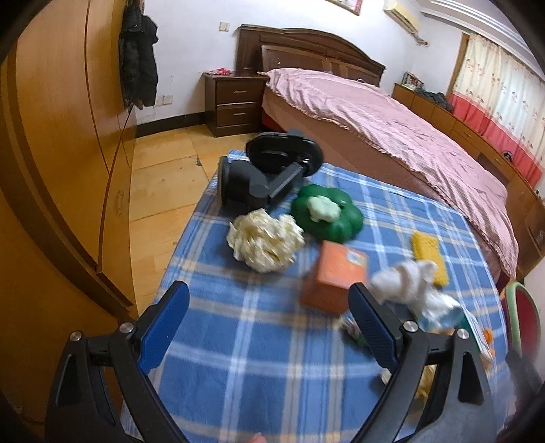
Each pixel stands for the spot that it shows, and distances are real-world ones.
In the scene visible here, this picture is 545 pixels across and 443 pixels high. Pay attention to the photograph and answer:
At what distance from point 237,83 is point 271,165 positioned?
4.662 ft

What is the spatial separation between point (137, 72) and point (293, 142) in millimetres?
1213

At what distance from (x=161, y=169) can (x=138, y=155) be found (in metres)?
0.344

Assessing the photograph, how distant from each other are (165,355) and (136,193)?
3.875ft

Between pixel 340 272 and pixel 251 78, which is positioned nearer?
pixel 340 272

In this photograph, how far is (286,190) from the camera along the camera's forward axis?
252 mm

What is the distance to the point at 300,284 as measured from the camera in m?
0.202

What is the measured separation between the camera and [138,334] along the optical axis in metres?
0.061

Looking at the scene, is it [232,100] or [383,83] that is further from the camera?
[383,83]

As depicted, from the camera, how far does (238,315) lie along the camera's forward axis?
17.3cm

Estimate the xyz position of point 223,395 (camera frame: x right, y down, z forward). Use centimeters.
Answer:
(-3.7, 13.4, 12.3)

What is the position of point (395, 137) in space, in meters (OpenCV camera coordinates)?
(0.612, -0.429, 0.828)

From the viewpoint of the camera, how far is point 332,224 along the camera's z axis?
227 millimetres

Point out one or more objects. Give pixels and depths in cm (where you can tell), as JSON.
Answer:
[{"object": "orange box", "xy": [336, 281], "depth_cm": 15.2}, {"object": "green toy", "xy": [327, 213], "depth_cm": 22.0}, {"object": "wooden wardrobe", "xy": [51, 153]}, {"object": "white crumpled tissue", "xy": [405, 281], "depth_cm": 16.9}, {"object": "yellow foam net", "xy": [426, 250]}, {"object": "cream crumpled wad", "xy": [266, 244], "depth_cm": 18.4}]

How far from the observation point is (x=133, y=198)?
1013 mm

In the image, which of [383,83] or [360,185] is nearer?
[360,185]

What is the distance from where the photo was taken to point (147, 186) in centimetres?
109.0

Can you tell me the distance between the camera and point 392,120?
1.152 metres
